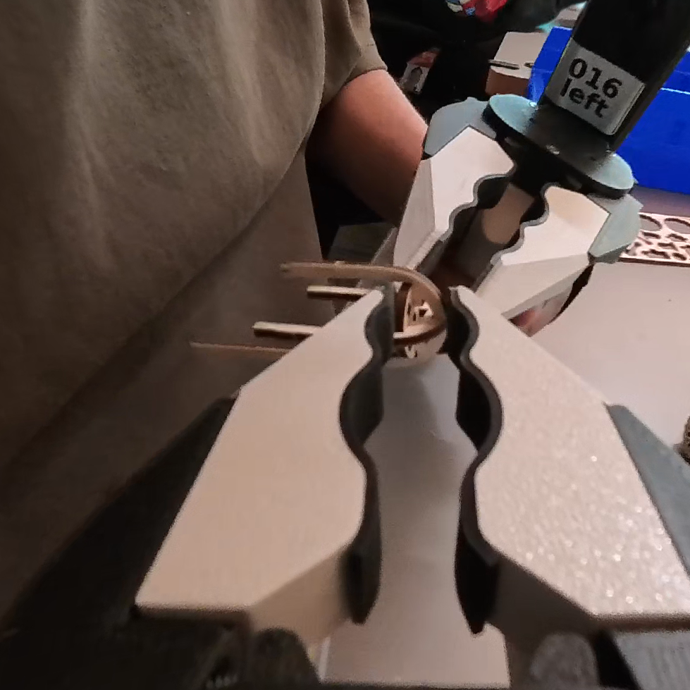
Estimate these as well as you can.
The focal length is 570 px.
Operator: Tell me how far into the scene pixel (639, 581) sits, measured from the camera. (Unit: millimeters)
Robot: It's 63 millimeters away.
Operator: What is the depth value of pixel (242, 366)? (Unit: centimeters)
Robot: Roughly 24.7 centimeters.
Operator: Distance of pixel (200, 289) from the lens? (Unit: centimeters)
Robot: About 22.8 centimeters from the camera.
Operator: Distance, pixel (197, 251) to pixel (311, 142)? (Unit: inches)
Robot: About 9.1 inches apart.
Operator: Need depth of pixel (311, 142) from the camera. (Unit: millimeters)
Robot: Estimated at 397 millimeters.
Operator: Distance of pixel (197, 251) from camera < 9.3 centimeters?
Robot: nope
